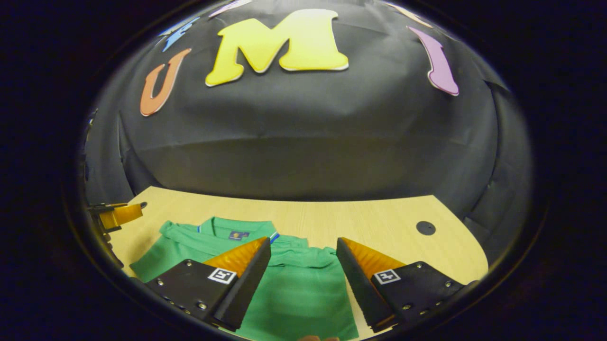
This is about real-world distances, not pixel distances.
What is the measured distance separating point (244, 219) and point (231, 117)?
27.1cm

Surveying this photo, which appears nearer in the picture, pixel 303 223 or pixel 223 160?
pixel 303 223

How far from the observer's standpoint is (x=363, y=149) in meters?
0.324

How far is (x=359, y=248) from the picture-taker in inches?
4.46

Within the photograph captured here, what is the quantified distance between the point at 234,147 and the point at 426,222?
507 millimetres

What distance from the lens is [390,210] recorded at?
0.324 metres

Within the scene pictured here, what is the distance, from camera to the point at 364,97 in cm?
26.9

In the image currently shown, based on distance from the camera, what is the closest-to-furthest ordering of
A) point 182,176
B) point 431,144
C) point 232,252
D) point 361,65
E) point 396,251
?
1. point 232,252
2. point 396,251
3. point 361,65
4. point 431,144
5. point 182,176

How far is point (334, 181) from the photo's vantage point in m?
0.368

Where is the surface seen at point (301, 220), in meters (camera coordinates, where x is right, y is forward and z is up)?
(-0.007, 0.315, -0.113)

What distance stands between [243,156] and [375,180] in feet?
1.099

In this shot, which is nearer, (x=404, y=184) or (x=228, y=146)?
(x=228, y=146)

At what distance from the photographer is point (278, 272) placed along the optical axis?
0.605ft

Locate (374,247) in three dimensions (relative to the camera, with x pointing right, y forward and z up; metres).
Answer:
(0.128, 0.229, -0.152)

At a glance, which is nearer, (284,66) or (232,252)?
(232,252)

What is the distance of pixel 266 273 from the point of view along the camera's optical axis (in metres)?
0.184

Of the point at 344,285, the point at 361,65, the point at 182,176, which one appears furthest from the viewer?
the point at 182,176

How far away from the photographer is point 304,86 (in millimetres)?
273

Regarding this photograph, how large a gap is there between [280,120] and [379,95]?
22.7cm

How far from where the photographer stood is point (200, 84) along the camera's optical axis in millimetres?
265

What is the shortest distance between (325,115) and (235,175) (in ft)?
0.911

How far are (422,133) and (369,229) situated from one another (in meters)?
0.297

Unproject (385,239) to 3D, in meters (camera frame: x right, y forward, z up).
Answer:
(0.159, 0.243, -0.144)
